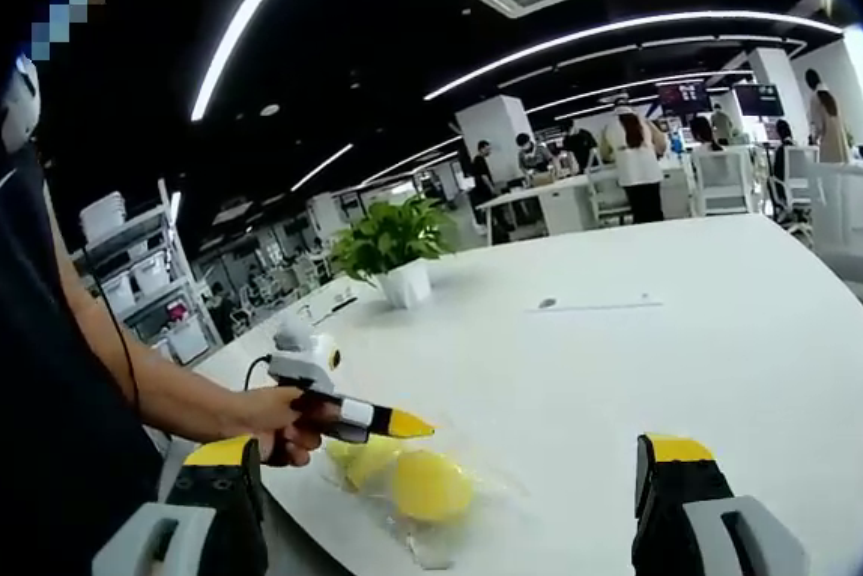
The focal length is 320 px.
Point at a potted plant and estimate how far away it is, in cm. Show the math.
Position in the image: (394, 256)
Edges: (375, 278), (427, 200)
Span in the image = √((427 − 375)² + (278 − 200)²) = 94 px
Actual span ≈ 27.4 cm
Depth = focal length × actual span ÷ span in the image = 320 × 27.4 ÷ 94 = 93.3 cm
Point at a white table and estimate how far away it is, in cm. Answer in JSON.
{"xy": [687, 355], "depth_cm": 34.4}
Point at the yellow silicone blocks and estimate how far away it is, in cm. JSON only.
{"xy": [417, 485], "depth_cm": 28.1}
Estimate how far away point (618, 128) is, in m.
2.043
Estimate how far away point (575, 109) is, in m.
5.617
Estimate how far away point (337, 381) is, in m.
0.646
